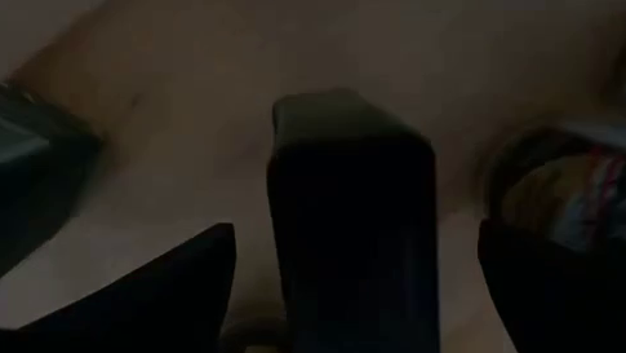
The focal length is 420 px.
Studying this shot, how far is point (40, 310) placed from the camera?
172 mm

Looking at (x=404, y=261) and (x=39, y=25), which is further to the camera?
(x=39, y=25)

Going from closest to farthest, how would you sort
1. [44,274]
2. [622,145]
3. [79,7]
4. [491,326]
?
[622,145], [79,7], [44,274], [491,326]

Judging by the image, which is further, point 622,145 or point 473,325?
point 473,325

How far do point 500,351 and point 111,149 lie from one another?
18.8cm

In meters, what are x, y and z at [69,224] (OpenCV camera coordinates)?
(-0.094, 0.018, 0.162)

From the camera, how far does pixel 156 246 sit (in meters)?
0.167

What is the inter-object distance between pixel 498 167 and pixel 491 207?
15 mm

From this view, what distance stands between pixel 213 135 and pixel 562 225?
11.7cm

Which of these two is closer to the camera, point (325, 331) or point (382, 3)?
point (325, 331)

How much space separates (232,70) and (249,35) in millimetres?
14

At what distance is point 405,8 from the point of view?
0.478 ft

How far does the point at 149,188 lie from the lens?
159 mm

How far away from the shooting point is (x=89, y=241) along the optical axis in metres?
0.164

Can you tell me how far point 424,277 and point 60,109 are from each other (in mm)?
133

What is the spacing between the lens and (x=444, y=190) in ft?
0.548

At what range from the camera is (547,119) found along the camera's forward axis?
0.529 ft

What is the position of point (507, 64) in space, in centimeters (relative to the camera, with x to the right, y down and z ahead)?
(7.3, -4.2, 15.4)

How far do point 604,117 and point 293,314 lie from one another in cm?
15.3

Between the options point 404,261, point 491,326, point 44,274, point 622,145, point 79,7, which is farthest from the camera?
point 491,326

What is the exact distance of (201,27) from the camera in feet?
0.471

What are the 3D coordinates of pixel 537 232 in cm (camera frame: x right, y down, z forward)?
(6.7, 1.6, 12.3)

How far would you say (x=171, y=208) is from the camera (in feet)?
0.533
